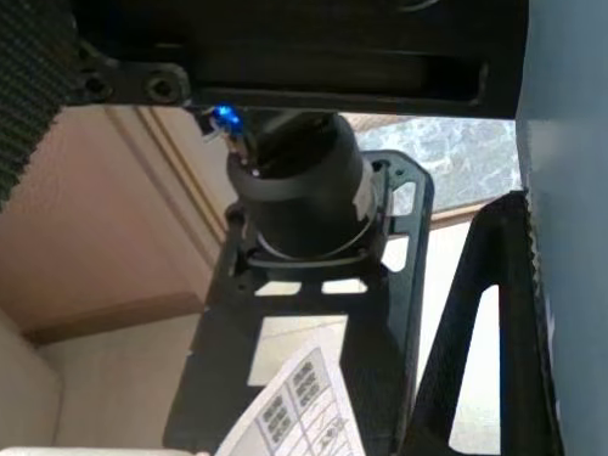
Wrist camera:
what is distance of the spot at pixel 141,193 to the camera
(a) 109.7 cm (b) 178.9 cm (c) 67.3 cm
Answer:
(a) 109.7 cm
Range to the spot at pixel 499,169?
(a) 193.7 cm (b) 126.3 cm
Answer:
(b) 126.3 cm
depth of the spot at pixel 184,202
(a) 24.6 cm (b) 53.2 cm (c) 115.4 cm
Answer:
(c) 115.4 cm
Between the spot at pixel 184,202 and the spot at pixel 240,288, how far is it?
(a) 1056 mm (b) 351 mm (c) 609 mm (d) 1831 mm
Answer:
(c) 609 mm
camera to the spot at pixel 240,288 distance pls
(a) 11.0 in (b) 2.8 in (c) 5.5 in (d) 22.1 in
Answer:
(d) 22.1 in
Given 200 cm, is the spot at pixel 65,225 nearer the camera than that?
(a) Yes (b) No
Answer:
(a) Yes
